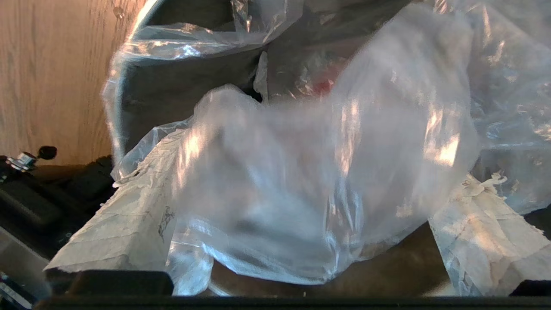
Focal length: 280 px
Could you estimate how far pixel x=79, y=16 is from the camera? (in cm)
52.3 cm
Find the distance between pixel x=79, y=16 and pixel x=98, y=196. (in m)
0.345 m
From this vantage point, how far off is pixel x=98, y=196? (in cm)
48.2 cm
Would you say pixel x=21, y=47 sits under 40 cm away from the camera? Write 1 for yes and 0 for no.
0
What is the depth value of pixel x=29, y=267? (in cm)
36.0 cm
